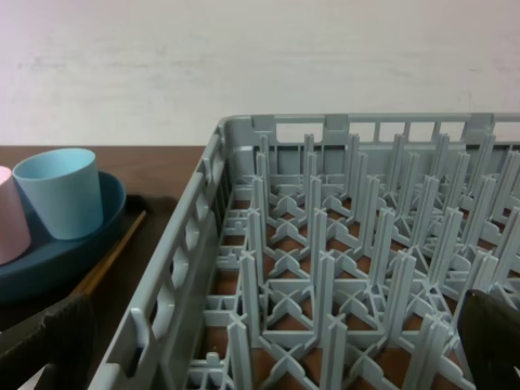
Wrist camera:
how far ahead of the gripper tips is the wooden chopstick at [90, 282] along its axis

19.0 cm.

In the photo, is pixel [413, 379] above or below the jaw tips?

Below.

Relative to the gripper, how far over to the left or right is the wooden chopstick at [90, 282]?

Left 17.9 cm.

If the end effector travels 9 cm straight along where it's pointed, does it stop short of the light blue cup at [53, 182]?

Yes.

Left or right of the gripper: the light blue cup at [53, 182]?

Left.

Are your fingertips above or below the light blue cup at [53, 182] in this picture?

Below.

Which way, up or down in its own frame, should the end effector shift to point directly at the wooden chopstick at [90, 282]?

Down.

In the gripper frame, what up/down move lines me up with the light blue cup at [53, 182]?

Down 5.7 cm.

